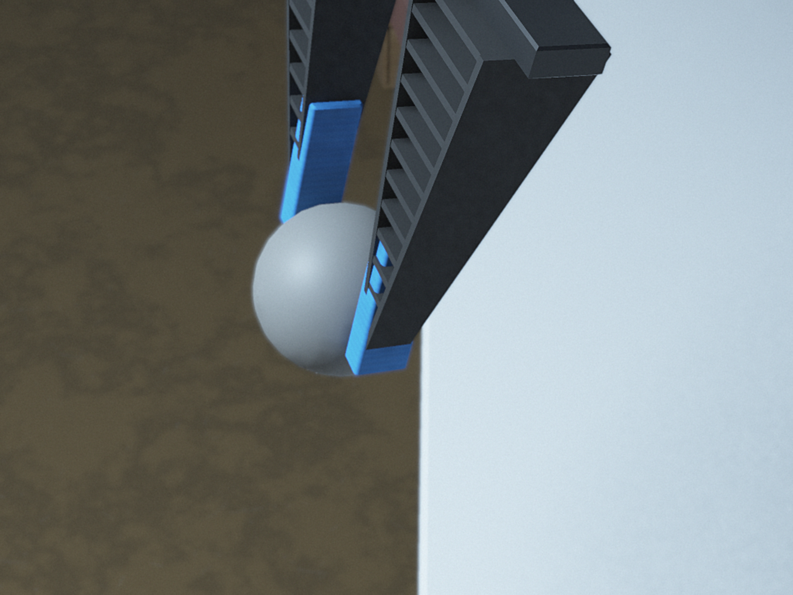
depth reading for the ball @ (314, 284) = 306 mm
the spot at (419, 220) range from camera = 260 mm
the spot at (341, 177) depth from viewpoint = 329 mm
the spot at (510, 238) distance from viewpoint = 593 mm
